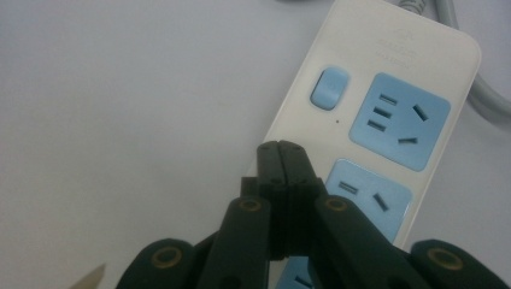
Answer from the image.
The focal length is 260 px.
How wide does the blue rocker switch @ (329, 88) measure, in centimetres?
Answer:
1.2 centimetres
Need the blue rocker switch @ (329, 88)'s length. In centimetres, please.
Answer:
1.9 centimetres
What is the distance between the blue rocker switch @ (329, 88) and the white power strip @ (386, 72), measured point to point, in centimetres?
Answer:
2.6 centimetres
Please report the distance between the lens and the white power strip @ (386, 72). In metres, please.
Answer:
0.115 metres
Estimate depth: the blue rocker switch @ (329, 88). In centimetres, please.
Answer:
11.5 centimetres
